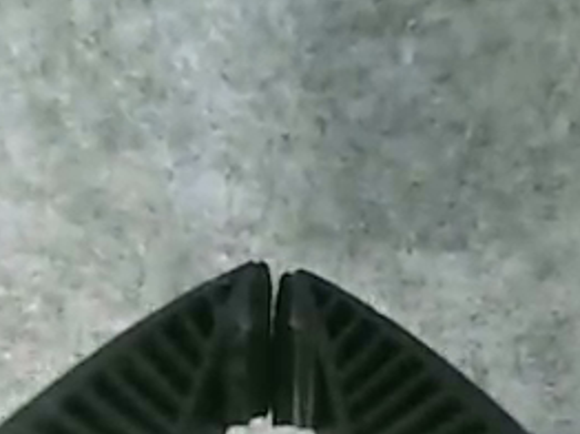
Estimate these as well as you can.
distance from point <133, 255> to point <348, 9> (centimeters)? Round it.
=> 4 centimeters
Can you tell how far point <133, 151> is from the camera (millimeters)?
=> 128 millimeters
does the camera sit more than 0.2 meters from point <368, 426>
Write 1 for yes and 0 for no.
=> 0
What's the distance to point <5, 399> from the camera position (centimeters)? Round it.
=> 14 centimeters
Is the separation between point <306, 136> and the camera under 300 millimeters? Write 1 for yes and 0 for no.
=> 1
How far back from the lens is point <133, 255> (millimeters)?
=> 133 millimeters
